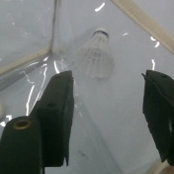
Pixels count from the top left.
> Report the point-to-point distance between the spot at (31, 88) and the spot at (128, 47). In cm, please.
18 cm
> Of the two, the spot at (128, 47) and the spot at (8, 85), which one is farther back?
the spot at (128, 47)
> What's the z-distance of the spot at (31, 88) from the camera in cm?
30 cm
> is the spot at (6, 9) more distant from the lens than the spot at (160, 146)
yes
